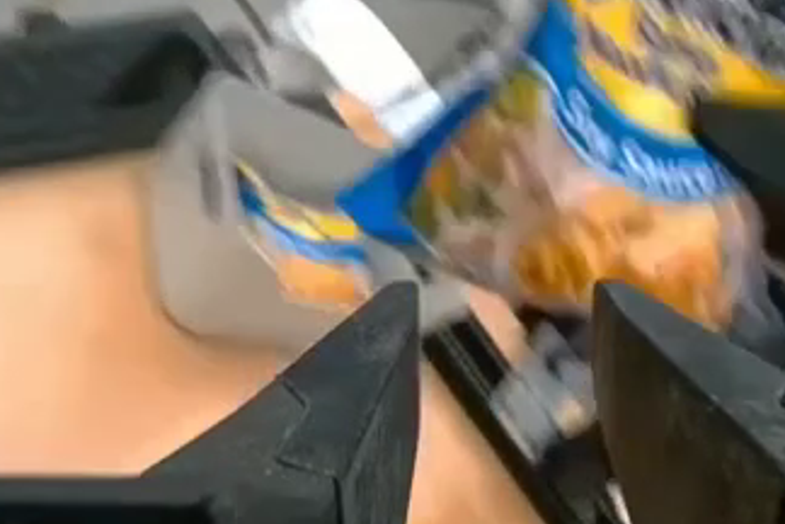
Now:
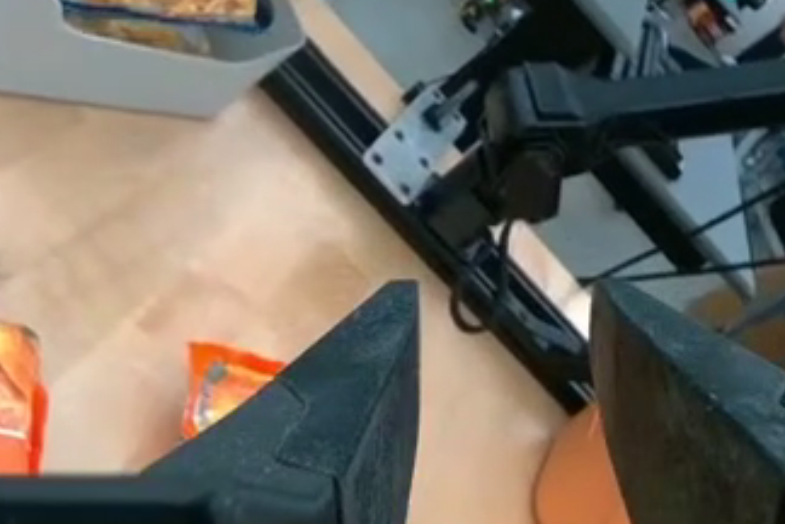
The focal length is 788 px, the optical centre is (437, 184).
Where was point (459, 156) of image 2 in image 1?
[575, 405]
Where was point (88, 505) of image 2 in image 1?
on the gripper
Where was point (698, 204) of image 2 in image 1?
out of view
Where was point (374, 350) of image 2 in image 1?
on the gripper
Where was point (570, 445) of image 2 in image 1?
out of view
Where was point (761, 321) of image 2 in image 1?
out of view
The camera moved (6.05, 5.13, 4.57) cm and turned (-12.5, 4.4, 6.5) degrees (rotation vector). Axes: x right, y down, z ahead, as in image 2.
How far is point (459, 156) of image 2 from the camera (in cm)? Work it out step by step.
In image 1: (575, 405)
Lens distortion: small
Corrected for the turn = (575, 405) rotated by (12.5, -4.4, -6.5) degrees = (523, 214)
Disparity in x = 523 - 459 = 64 px
Pixels from centre = 523 - 437 = 86 px
Depth = (focal length × move right - pixels from centre × move ahead) / disparity = (788 × 6.05 - 86 × 4.57) / 64 = (4767.4 - 393.02) / 64 = 4374.38 / 64 = 68.3 cm
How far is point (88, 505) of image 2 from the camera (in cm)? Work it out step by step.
In image 1: it moves with the camera, so can't triangulate
Estimated depth ≈ 3.4 cm
